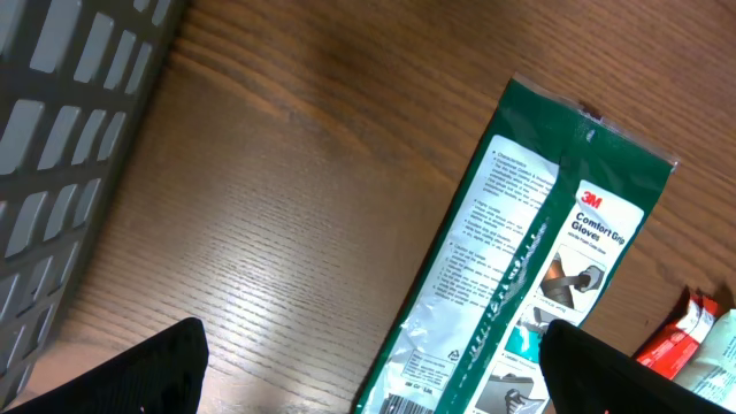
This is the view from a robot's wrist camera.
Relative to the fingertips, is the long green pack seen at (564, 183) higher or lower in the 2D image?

higher

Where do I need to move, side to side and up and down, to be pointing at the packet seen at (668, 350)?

231 millimetres right, 152 millimetres down

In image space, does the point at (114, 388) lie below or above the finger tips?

below

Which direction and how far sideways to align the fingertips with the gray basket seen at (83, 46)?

104 millimetres left

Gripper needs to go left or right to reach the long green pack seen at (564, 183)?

right

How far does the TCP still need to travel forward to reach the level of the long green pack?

about 164 millimetres

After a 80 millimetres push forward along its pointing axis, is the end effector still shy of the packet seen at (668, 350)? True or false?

true

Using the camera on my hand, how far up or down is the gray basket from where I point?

66 millimetres up

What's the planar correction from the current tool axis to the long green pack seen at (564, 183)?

132 millimetres right, 24 millimetres down

